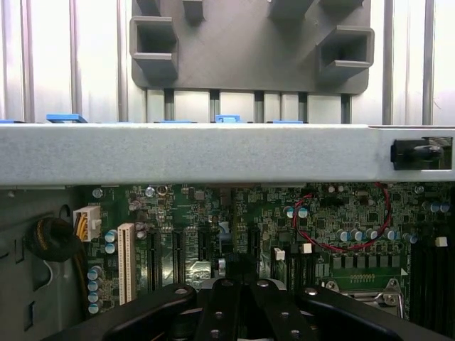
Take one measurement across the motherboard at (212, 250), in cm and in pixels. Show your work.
Actual size ≈ 27.5 cm
Edges: (86, 250), (411, 250)
Size in the image = 411 - 86 = 325 px
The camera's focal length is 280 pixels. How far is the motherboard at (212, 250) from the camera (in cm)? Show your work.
Depth = focal length * actual size / size in the image = 280 * 27.5 / 325 = 23.7 cm
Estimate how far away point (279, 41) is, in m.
0.24
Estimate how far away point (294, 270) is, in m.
0.23
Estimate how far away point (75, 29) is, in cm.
23.7
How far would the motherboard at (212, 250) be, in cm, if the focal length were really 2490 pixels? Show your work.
Depth = focal length * actual size / size in the image = 2490 * 27.5 / 325 = 210.7 cm
